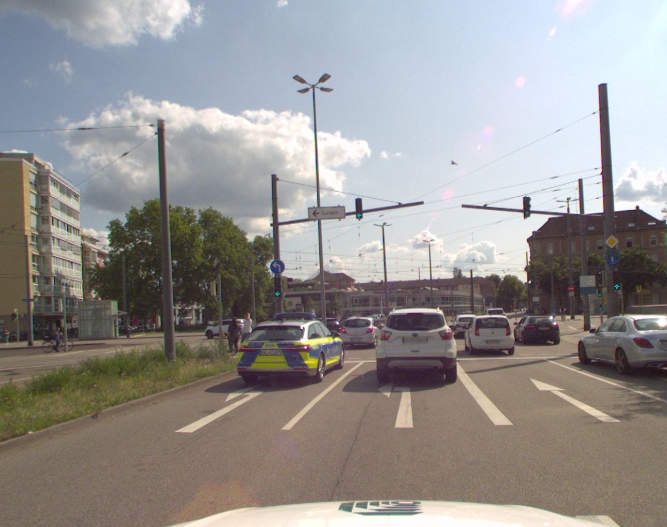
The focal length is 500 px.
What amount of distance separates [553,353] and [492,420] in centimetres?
1267

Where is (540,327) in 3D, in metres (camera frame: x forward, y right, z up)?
(22.64, 9.78, -2.97)

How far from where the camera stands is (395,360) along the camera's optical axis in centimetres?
1046

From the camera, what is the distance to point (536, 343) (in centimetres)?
2417

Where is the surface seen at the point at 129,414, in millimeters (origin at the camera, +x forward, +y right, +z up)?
(8203, -3255, -2429)

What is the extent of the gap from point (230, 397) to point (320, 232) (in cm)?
1904

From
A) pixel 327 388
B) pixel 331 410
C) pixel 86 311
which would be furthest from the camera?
pixel 86 311

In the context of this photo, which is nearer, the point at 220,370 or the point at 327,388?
the point at 327,388

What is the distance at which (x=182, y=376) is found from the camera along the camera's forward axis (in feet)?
41.8

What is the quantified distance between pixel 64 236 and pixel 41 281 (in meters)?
8.64

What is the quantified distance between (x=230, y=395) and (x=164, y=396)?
1212 mm

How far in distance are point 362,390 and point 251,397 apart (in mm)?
2205

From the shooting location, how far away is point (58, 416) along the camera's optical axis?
23.9ft

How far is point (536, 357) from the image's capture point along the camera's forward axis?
16.5 m

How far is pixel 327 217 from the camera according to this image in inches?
814

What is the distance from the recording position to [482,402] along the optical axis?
323 inches

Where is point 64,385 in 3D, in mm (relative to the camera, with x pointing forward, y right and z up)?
(11125, -5736, -2627)

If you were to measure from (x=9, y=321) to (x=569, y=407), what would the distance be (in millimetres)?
73164

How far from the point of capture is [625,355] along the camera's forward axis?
1129 cm

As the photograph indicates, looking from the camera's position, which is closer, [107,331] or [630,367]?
[630,367]

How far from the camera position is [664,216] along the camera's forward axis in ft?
41.3

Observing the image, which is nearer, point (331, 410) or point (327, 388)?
point (331, 410)

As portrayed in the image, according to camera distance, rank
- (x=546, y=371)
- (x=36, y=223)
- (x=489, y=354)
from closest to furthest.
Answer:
(x=546, y=371) < (x=489, y=354) < (x=36, y=223)
